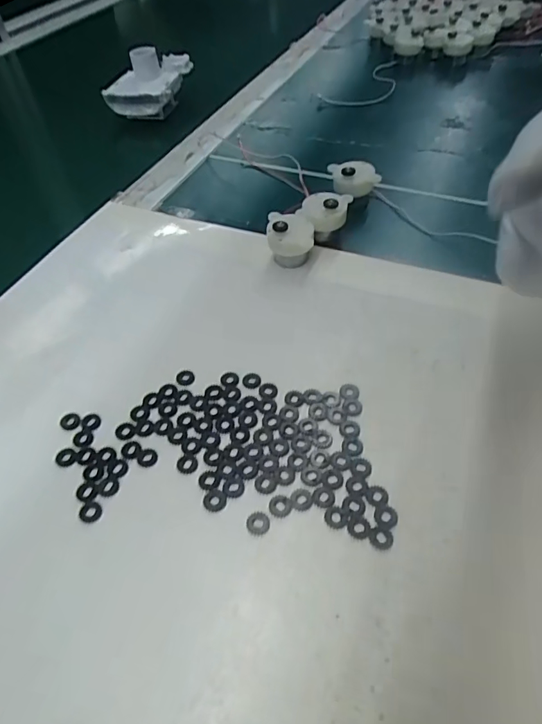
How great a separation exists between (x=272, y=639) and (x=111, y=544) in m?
0.083

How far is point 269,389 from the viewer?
0.867 feet

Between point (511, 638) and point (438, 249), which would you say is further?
point (438, 249)

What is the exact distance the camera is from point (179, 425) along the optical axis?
252mm

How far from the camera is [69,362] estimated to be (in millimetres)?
292

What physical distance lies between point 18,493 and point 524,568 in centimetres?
23.3

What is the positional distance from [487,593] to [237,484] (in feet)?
0.382

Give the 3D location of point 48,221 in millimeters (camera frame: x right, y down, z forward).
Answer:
(-424, -267, 888)

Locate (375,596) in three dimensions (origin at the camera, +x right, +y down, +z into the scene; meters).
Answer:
(0.044, 0.098, 0.195)

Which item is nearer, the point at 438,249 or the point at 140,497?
the point at 140,497

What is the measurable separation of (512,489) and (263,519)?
11.4 centimetres

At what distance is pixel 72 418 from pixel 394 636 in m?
0.191

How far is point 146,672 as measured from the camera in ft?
0.596

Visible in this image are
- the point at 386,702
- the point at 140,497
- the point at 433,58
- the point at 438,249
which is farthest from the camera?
the point at 433,58

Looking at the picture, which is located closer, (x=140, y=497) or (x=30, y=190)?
(x=140, y=497)

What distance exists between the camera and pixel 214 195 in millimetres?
433

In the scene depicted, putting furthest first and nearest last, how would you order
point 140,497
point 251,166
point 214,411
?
point 251,166
point 214,411
point 140,497

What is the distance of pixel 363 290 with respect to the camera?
0.317m

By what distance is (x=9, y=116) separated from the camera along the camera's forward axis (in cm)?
77.5

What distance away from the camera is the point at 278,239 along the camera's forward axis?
31.4cm

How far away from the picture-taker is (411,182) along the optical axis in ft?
1.296

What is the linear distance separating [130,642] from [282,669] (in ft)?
0.203

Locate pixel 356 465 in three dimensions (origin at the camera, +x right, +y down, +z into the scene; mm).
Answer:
(42, 51, 233)
